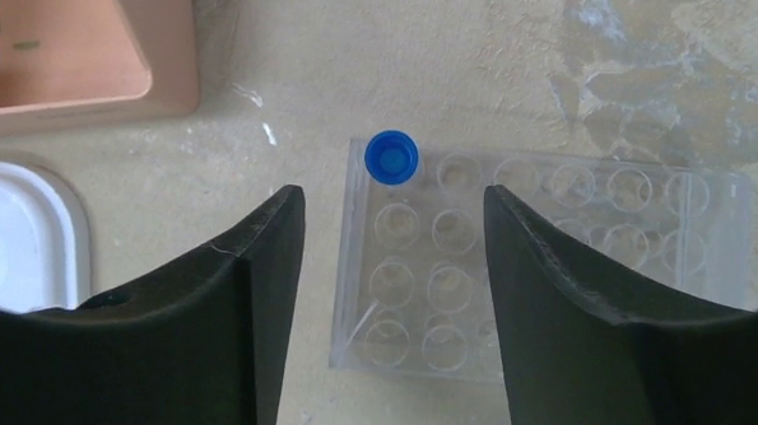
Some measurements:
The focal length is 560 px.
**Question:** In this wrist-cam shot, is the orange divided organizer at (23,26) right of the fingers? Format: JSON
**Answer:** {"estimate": false}

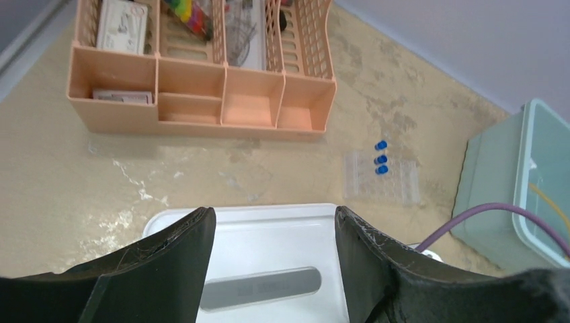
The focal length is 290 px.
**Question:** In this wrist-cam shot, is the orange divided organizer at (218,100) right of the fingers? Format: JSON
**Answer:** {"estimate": false}

